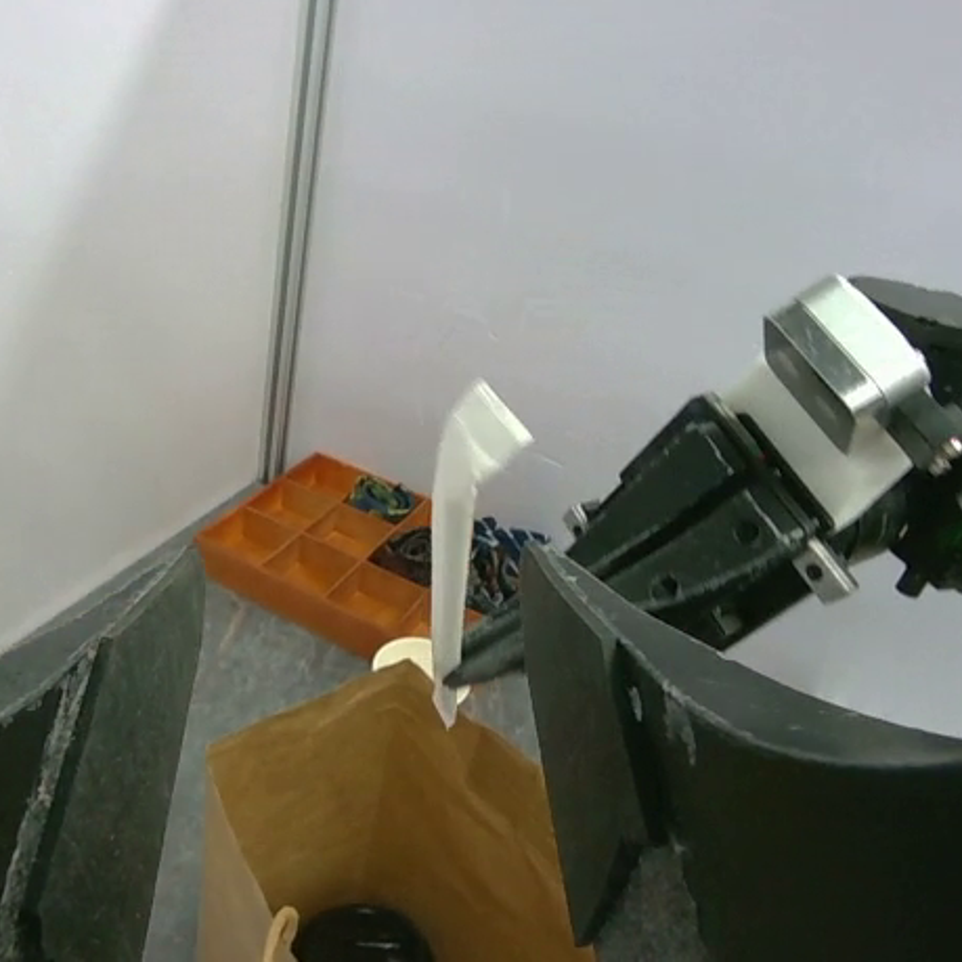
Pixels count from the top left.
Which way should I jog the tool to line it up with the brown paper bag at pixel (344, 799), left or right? left
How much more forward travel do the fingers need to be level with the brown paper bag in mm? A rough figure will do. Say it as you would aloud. seventy-two millimetres
